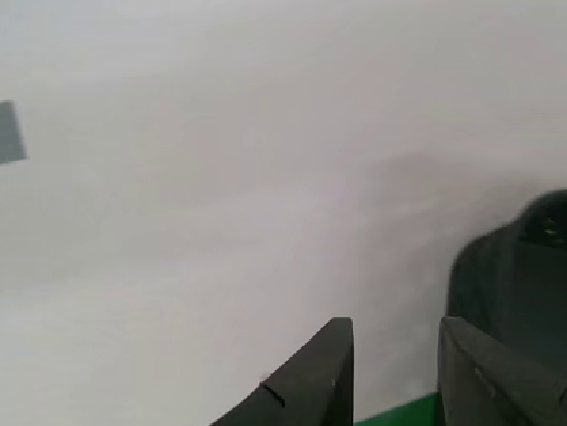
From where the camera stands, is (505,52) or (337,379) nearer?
(337,379)

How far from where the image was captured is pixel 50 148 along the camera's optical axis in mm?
223

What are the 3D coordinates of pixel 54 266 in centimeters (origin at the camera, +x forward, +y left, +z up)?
(21.3, 8.7, -2.1)

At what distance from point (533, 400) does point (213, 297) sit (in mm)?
164

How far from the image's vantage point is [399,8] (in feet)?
0.837

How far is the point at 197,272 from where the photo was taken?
0.714 feet

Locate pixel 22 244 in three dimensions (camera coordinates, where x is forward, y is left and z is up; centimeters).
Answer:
(21.4, 9.9, -1.3)

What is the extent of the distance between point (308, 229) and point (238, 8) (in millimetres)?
103

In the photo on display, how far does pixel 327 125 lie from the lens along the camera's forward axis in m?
0.237

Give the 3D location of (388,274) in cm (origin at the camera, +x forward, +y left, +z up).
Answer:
(22.5, -4.5, -2.7)

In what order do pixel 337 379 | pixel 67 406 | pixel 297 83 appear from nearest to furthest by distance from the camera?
pixel 337 379, pixel 67 406, pixel 297 83

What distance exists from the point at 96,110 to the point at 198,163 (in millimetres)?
45

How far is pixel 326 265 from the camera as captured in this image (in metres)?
0.223

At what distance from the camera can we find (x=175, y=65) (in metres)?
0.236

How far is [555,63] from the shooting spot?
25.9cm

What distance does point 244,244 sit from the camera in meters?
0.222

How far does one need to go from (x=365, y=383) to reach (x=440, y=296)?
5.0 cm

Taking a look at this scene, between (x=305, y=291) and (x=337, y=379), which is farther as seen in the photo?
(x=305, y=291)

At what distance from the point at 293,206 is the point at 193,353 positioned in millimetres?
72

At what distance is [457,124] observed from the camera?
245 millimetres

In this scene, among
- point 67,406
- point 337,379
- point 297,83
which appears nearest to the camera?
point 337,379

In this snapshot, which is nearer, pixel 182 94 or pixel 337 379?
pixel 337 379

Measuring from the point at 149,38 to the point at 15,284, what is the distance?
0.113 metres
